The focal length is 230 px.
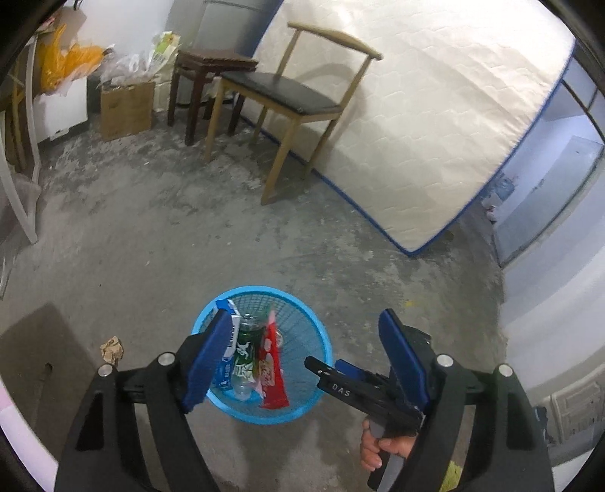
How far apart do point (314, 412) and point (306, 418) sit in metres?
0.028

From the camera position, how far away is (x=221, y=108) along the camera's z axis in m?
1.269

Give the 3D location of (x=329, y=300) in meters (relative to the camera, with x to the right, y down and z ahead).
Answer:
(0.089, 0.147, 0.752)

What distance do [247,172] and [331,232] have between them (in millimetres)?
454

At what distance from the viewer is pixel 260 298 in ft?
1.472

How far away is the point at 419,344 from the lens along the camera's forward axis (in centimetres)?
8.4

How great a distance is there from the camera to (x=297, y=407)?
1.133ft

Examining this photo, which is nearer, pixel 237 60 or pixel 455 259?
pixel 237 60

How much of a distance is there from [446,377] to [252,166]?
3.586 ft

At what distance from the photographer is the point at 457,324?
3.194 ft

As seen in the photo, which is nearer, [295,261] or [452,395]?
[452,395]

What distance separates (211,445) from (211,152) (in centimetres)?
111.4

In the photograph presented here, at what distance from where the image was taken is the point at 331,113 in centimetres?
72.7

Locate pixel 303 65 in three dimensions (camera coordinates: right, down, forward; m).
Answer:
(0.004, -0.971, 0.903)

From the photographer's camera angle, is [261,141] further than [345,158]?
Yes

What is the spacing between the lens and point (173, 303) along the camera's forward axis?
0.538m

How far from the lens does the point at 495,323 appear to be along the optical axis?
3.857 ft

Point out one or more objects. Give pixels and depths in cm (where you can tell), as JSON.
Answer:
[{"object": "wooden chair", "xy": [287, 95], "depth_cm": 63.7}, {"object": "cardboard box", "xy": [127, 110], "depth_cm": 70.6}, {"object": "dark stool", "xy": [204, 76], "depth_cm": 67.7}, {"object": "white mattress", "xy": [435, 114], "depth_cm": 72.0}, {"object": "basket", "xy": [321, 337], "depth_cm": 42.5}, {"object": "crumpled paper scrap", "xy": [112, 348]}]
